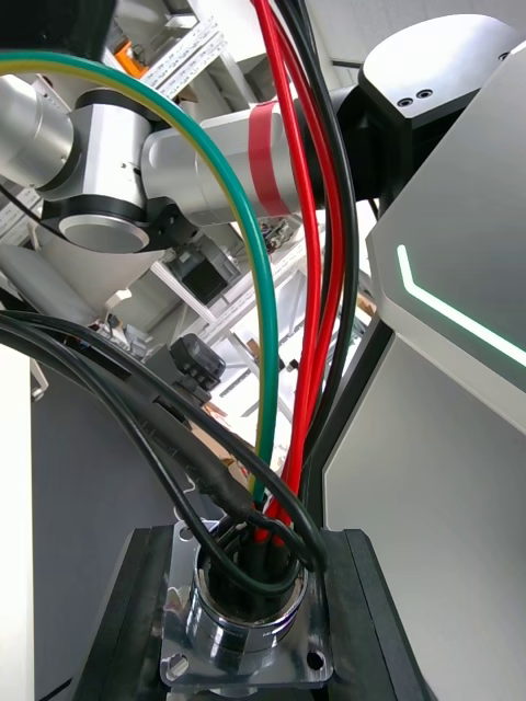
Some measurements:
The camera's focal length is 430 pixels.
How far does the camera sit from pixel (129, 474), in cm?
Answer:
The distance from the camera to pixel (129, 474) is 218.6 centimetres.
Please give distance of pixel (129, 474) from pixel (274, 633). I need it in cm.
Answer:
Pixel (274, 633) lies at a distance from pixel (129, 474) of about 227.7 centimetres.
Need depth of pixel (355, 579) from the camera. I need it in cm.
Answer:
The scene depth at pixel (355, 579) is 9.4 centimetres.
